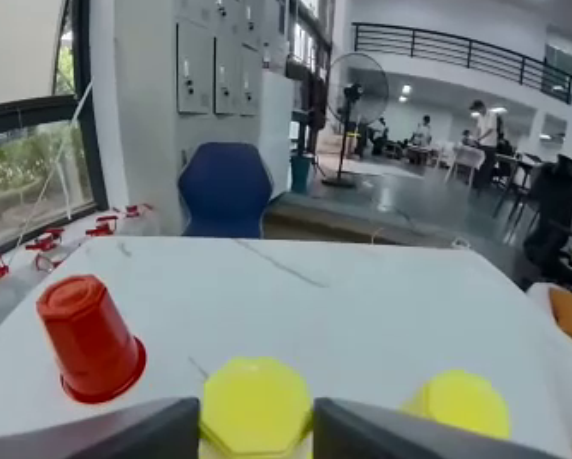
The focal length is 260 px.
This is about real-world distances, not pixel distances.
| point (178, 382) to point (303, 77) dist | 140.5 inches |
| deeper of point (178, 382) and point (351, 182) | Point (351, 182) |
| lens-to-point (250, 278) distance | 12.0 inches |
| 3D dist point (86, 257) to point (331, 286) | 13.6 inches |
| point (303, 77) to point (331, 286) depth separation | 109.7 inches |
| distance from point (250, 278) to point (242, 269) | 0.9 inches |
